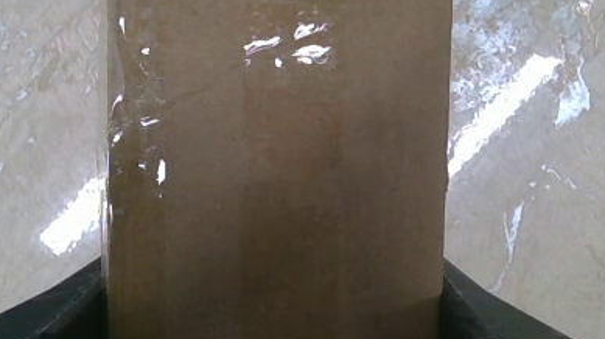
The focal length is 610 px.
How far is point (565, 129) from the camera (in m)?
0.30
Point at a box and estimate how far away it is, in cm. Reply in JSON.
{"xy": [277, 78], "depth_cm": 10.3}
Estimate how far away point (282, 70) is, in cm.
10.3
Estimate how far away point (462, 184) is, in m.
0.30
